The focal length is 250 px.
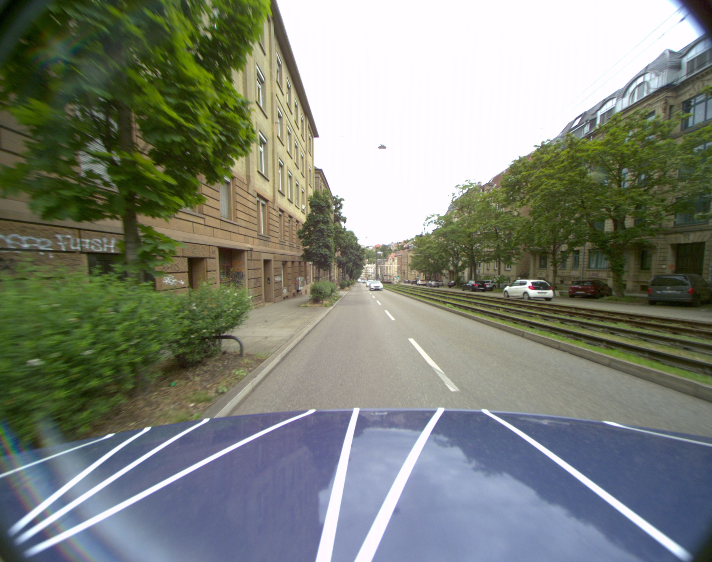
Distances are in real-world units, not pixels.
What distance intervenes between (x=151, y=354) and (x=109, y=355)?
1.19 ft

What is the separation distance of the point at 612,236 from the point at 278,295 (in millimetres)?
22213

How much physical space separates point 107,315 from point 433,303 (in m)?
13.2

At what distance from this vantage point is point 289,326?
8.32 meters

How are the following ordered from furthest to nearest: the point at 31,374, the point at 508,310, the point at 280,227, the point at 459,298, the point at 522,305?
the point at 280,227, the point at 459,298, the point at 522,305, the point at 508,310, the point at 31,374

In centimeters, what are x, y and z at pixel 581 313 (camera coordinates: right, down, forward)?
(818, 110, 913)

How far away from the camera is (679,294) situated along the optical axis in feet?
44.2

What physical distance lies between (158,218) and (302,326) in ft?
20.0

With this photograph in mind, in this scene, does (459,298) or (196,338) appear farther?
(459,298)

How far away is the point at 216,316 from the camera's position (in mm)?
3436

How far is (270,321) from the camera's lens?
939 cm

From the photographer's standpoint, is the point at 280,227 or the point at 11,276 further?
the point at 280,227

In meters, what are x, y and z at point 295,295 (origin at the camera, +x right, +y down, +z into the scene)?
(-4.94, 0.95, 19.83)

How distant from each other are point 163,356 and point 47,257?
4.00 m

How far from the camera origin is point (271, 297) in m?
14.7

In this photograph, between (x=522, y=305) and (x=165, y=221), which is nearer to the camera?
(x=165, y=221)

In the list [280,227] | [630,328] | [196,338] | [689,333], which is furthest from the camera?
[280,227]

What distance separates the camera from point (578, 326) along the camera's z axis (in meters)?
7.39

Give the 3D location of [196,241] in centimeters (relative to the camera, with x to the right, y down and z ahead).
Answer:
(-511, -136, 794)

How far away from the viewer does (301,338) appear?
6.61 m

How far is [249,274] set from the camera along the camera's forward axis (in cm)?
1165

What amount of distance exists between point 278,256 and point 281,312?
5.17 meters

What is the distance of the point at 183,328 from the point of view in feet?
8.98
